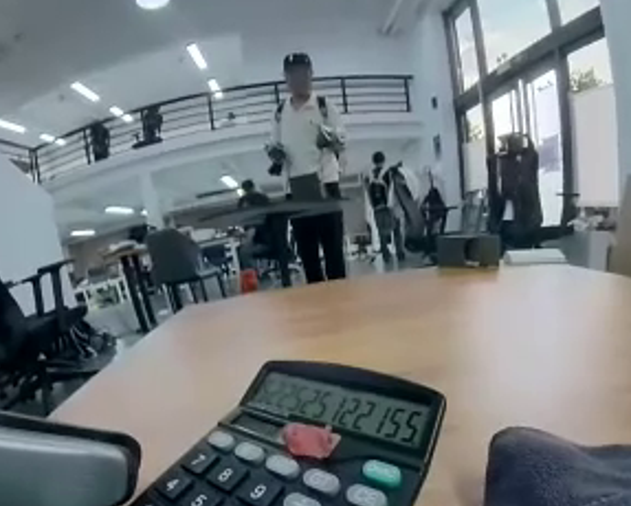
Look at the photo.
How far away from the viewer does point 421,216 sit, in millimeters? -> 3204 millimeters from the camera.
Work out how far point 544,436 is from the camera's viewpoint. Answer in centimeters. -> Estimated at 10.2 centimeters.
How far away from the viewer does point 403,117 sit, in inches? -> Estimated at 239.7 inches.
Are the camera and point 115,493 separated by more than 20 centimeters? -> no
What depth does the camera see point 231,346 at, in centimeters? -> Estimated at 42.6 centimeters.
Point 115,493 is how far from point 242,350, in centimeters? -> Around 30.3 centimeters, point to point.
